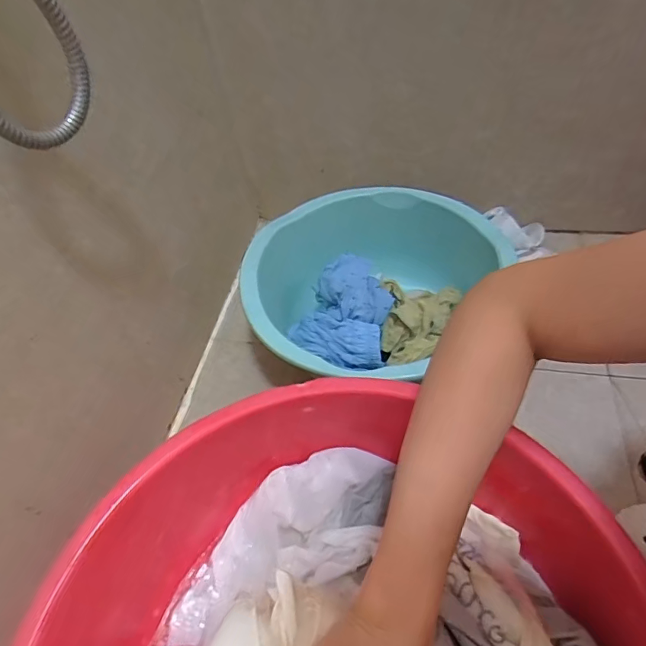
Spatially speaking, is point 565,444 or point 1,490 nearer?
point 1,490

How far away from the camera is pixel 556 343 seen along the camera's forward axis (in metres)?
0.298

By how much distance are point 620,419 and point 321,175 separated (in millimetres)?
647

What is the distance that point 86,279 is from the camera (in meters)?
0.513

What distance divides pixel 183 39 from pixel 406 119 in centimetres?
36.4

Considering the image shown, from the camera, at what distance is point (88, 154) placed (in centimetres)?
50.7

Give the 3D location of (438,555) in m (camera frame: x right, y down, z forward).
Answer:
(0.076, 0.152, 0.304)

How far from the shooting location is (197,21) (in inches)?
27.24

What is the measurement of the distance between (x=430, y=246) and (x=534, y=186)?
0.251m

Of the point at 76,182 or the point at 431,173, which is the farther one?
the point at 431,173

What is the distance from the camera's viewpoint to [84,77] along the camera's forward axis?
0.376 metres

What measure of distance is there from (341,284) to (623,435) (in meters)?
0.435

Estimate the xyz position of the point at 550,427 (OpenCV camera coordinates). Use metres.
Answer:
(0.315, 0.144, 0.634)

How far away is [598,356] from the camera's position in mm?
290

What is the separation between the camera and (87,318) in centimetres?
51.7

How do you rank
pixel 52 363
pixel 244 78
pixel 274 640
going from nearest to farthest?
pixel 274 640, pixel 52 363, pixel 244 78

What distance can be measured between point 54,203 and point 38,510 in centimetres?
29.8

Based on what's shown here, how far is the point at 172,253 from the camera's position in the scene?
673 millimetres

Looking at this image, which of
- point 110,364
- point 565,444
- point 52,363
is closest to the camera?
point 52,363

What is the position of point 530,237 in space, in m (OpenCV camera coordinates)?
(0.377, -0.156, 0.825)

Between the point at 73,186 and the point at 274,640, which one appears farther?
the point at 73,186

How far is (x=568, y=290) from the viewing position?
0.289 meters

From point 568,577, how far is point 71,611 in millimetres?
454
